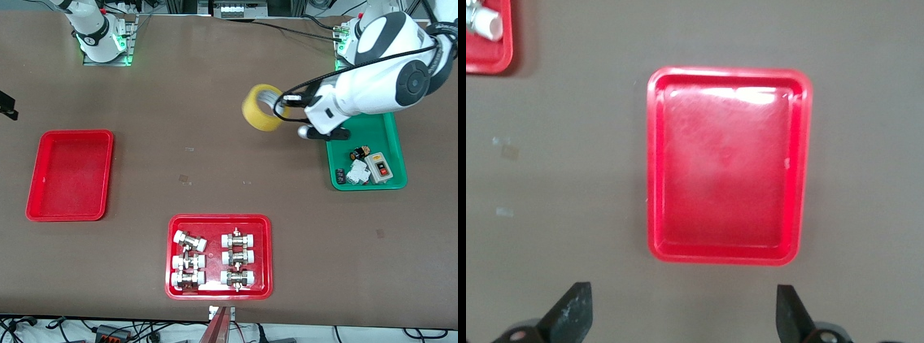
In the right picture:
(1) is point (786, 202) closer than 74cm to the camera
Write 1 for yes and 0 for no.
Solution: 1
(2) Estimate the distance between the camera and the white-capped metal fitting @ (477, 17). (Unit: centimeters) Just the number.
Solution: 50.6
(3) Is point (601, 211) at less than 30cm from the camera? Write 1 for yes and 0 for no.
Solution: 0
